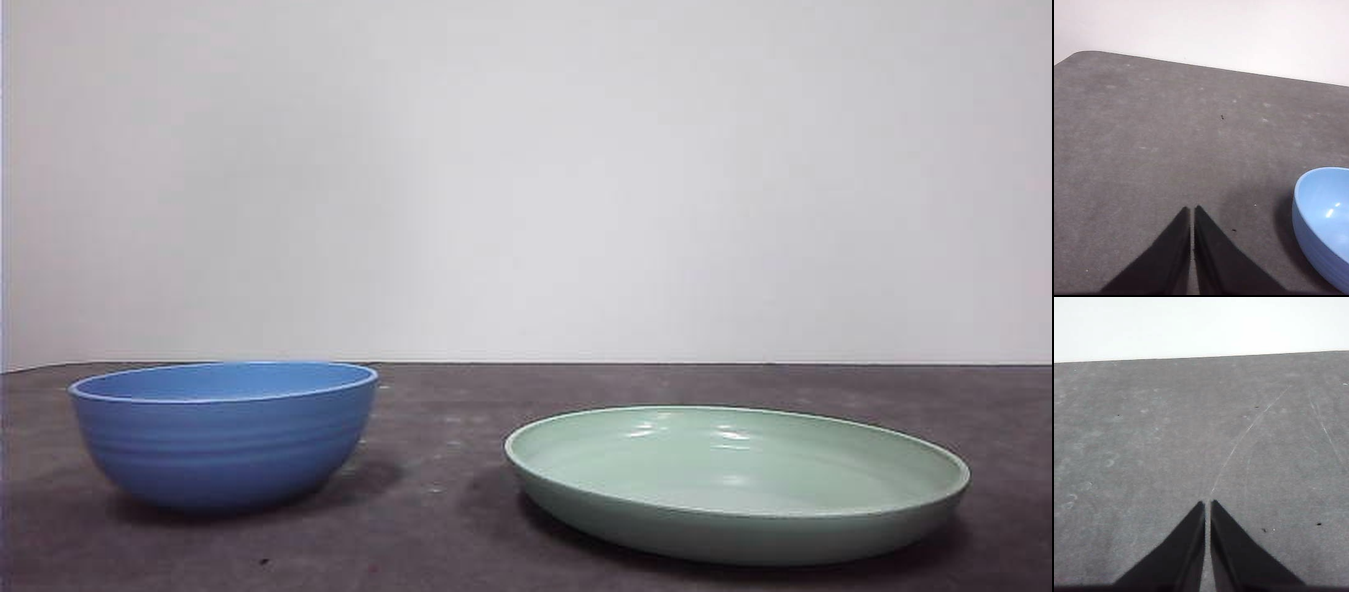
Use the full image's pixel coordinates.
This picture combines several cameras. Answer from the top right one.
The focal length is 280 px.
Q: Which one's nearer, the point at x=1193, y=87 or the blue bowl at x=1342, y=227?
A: The nearer one is the blue bowl at x=1342, y=227.
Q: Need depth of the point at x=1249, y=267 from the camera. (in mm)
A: I'd say 76mm.
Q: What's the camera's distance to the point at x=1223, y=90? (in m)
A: About 0.585m.
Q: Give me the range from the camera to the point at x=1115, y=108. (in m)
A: That's 0.447m.
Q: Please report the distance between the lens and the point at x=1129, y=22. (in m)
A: The depth is 0.648m.
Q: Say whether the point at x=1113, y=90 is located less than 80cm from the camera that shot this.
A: Yep.
